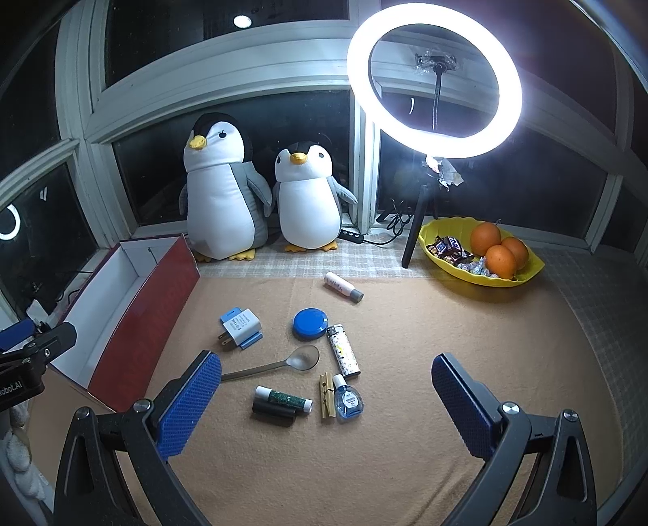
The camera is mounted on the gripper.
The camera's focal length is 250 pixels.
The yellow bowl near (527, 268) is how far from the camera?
Its depth is about 15.7 in.
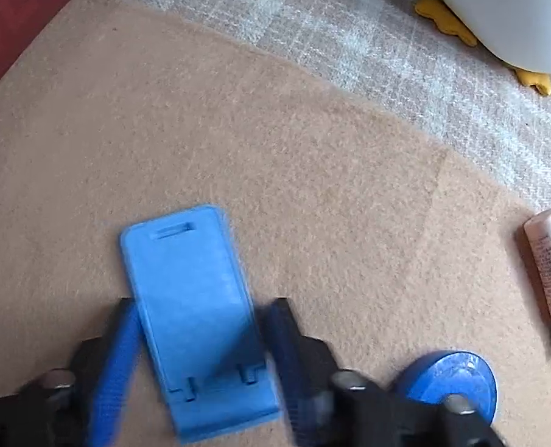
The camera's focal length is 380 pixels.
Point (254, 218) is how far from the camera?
Its depth is about 5.2 in.
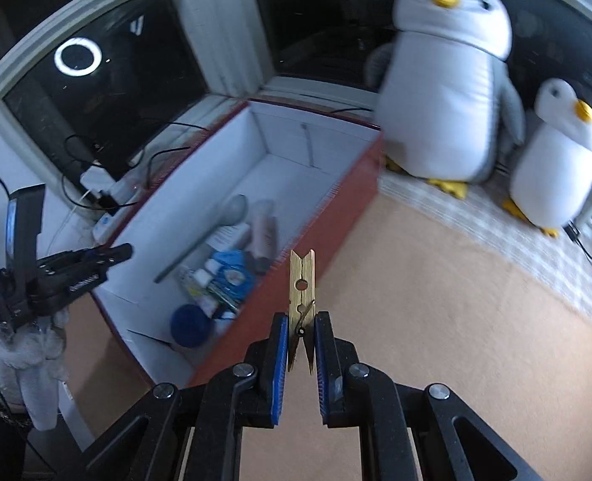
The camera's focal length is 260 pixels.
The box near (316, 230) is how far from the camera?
Its depth is about 7.9 in.
